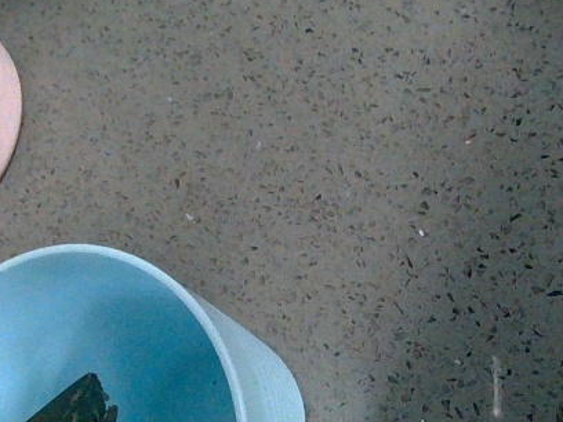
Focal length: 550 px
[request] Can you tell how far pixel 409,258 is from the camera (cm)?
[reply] roughly 17.1 cm
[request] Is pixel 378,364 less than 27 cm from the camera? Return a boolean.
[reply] true
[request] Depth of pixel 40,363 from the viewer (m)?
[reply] roughly 0.125 m
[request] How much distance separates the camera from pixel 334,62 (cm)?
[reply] roughly 19.8 cm
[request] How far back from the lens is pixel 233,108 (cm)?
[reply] roughly 20.4 cm
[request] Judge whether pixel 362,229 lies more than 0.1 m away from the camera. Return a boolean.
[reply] true
